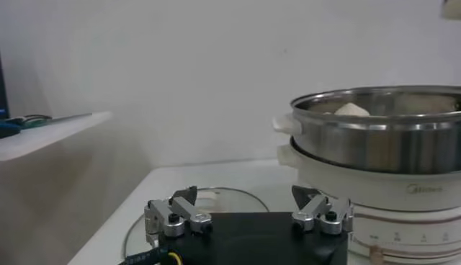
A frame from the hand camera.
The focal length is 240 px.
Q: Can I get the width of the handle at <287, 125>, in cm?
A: About 4.9 cm across.
